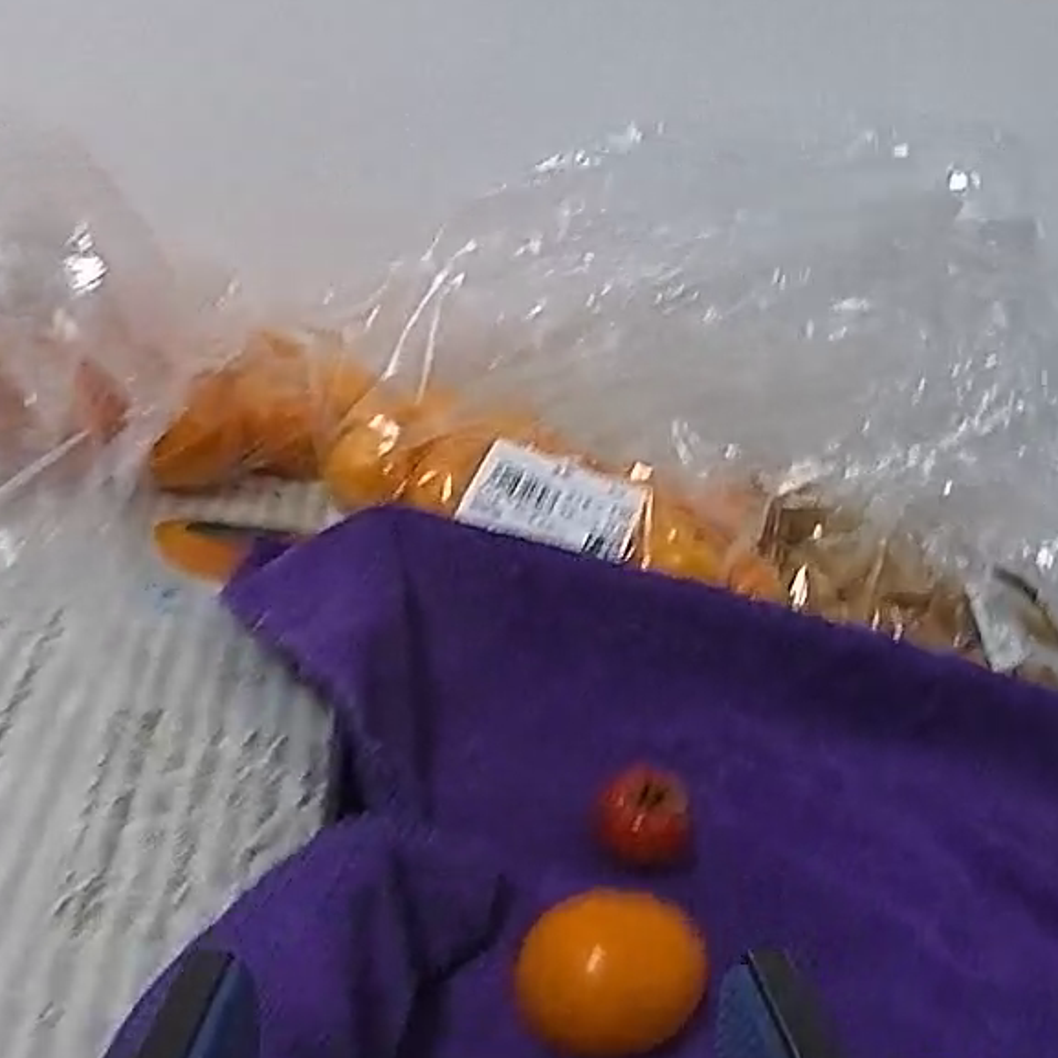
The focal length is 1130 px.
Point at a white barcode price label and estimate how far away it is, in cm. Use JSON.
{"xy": [541, 497], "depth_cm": 37.9}
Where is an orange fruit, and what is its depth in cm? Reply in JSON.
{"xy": [613, 969], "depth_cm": 19.5}
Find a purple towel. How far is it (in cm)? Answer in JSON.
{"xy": [989, 877], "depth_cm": 30.1}
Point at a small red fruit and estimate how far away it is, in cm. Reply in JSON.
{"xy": [644, 811], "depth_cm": 25.0}
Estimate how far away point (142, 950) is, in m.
0.201
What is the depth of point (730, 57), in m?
0.406
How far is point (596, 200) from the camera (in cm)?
38.7
